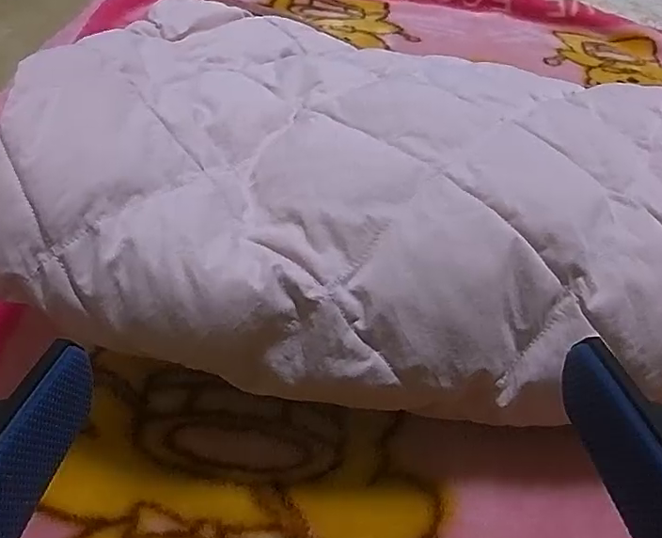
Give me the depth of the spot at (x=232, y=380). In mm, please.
218
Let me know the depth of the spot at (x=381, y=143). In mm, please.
251
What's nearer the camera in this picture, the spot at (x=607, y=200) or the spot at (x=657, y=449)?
spot at (x=657, y=449)
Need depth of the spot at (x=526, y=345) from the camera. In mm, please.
223
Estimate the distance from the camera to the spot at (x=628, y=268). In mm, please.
225
